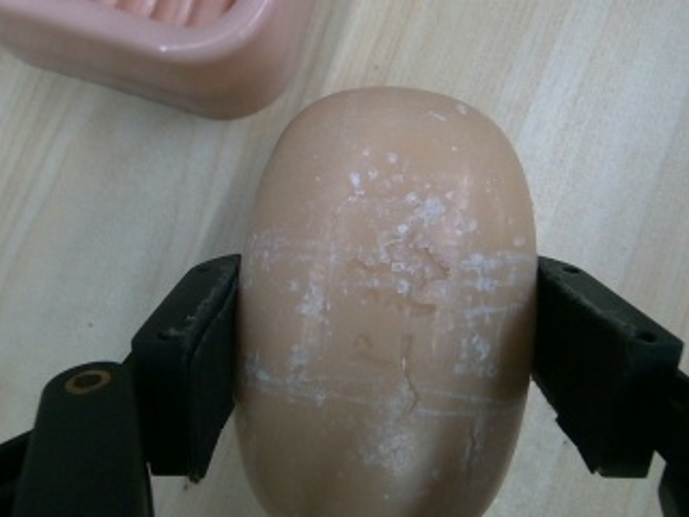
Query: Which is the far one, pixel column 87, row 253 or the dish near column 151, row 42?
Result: pixel column 87, row 253
